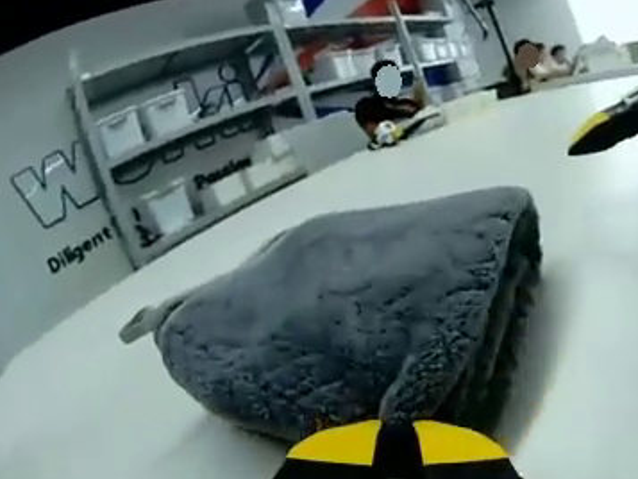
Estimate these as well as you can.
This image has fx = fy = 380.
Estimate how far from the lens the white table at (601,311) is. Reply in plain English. Estimated at 0.5 ft.
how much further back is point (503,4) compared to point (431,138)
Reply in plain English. 12.3 ft more distance.
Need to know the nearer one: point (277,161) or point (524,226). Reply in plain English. point (524,226)
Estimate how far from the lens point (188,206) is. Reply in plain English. Roughly 7.7 ft.
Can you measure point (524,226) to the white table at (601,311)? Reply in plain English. Best guess: 0.2 ft.
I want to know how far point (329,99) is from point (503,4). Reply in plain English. I'd say 13.2 ft.
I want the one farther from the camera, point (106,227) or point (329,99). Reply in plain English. Point (329,99) is farther.
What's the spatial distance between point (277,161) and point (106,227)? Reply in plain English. About 4.3 ft, straight-line.
